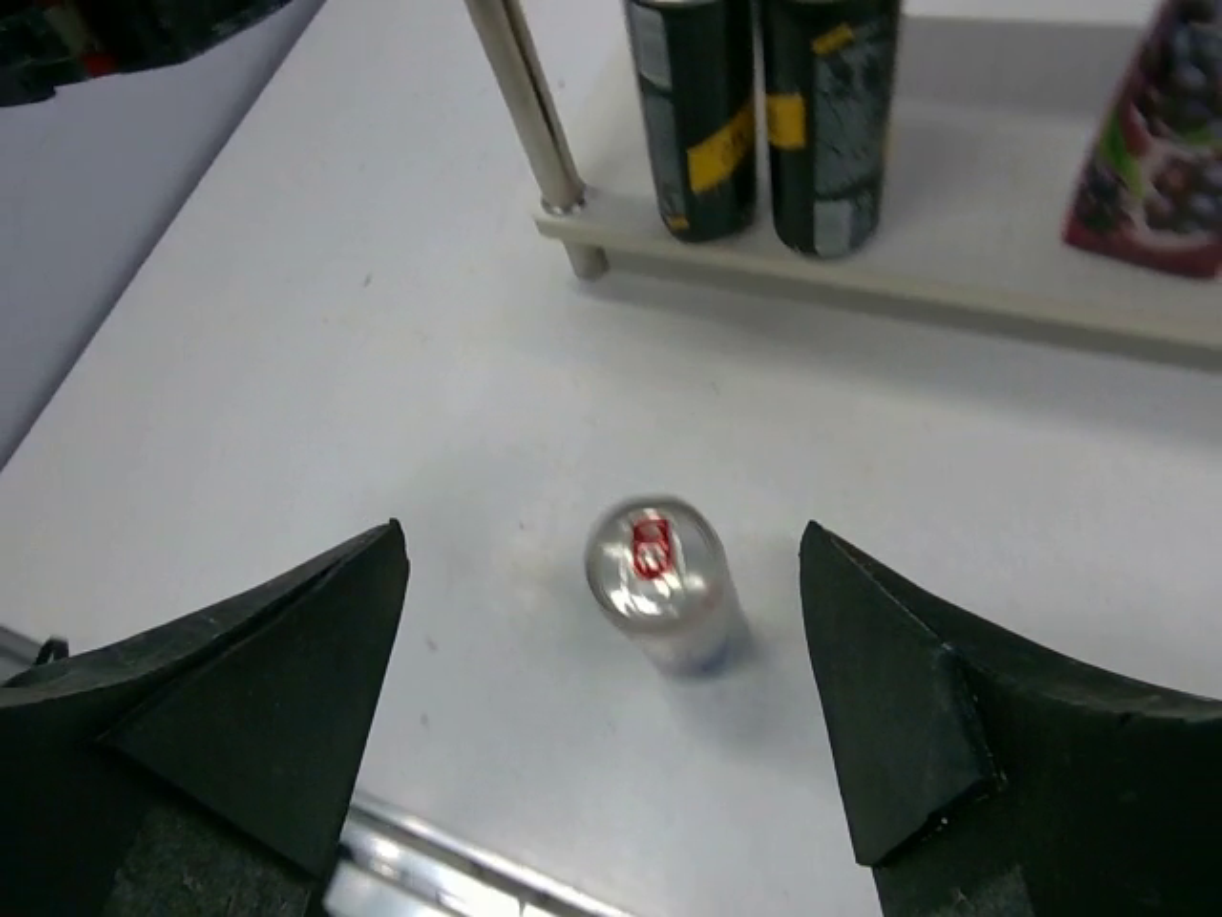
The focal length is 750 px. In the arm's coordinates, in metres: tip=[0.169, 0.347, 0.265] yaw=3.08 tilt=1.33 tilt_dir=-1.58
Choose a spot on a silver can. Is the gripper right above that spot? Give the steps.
Silver can: pixel (655, 558)
Going straight down, the gripper lands at: (738, 711)
Error right in the picture ≈ -0.013 m
Error up in the picture ≈ 0.038 m
Picture right, in the arm's axes = (cos(yaw), sin(yaw)) = (cos(3.08), sin(3.08)) = (-0.998, 0.062)
Picture up, in the arm's axes = (-sin(yaw), cos(yaw)) = (-0.062, -0.998)
Move = error right * picture right + error up * picture up = -0.013 * (-0.998, 0.062) + 0.038 * (-0.062, -0.998) = (0.011, -0.039) m
Target = tip + move = (0.169, 0.347) + (0.011, -0.039) = (0.180, 0.308) m
Distance to move = sqrt(0.011^2 + (-0.039)^2) = 0.041 m
Lined up (within 0.02 m)? 0.041 >= 0.02, so no
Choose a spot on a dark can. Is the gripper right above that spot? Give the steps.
Dark can: pixel (694, 46)
Going straight down, the gripper lands at: (738, 711)
Error right in the picture ≈ 0.017 m, after correcting for the viewing angle (in raw pixels, the point is left of the landing spot)
Error up in the picture ≈ 0.240 m
Picture right, in the arm's axes = (cos(yaw), sin(yaw)) = (cos(3.08), sin(3.08)) = (-0.998, 0.062)
Picture up, in the arm's axes = (-sin(yaw), cos(yaw)) = (-0.062, -0.998)
Move = error right * picture right + error up * picture up = 0.017 * (-0.998, 0.062) + 0.240 * (-0.062, -0.998) = (-0.032, -0.238) m
Target = tip + move = (0.169, 0.347) + (-0.032, -0.238) = (0.137, 0.109) m
Distance to move = sqrt((-0.032)^2 + (-0.238)^2) = 0.240 m
Lined up (within 0.02 m)? 0.240 >= 0.02, so no
